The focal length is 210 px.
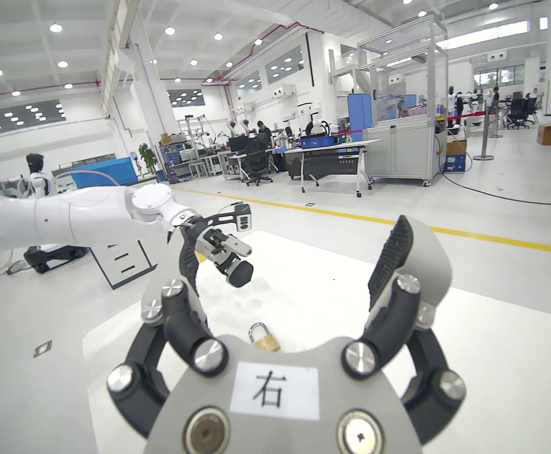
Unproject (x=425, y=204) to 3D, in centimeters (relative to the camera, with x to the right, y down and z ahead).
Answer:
(155.4, -11.4, 208.3)

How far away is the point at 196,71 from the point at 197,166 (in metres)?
2.790

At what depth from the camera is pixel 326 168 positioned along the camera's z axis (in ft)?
9.971

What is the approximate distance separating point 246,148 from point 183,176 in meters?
2.589

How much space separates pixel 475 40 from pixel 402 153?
4688mm

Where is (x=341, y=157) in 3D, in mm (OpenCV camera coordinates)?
(890, -798, 2786)

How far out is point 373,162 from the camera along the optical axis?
2.868 metres

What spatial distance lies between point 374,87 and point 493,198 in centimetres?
183.6

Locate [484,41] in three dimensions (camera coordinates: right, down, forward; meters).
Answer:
(4.711, -3.932, 4.049)

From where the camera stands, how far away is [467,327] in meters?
0.314

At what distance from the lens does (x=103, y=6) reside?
2.957 meters

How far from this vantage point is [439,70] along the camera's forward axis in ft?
6.974

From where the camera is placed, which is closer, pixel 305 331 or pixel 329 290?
pixel 305 331

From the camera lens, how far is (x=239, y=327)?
16.52 inches

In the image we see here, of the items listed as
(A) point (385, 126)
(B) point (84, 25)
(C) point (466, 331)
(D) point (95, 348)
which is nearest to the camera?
(C) point (466, 331)

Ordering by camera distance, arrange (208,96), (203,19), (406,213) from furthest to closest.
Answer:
(208,96)
(203,19)
(406,213)

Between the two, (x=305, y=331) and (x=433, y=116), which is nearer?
(x=305, y=331)

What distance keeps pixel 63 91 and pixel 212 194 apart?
499.9 centimetres

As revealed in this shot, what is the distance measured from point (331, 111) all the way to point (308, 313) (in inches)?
264.43

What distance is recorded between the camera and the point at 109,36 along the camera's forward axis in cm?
363.5

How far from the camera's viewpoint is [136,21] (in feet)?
11.168

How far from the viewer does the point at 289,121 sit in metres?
4.153

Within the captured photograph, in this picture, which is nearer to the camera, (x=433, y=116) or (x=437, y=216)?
(x=437, y=216)
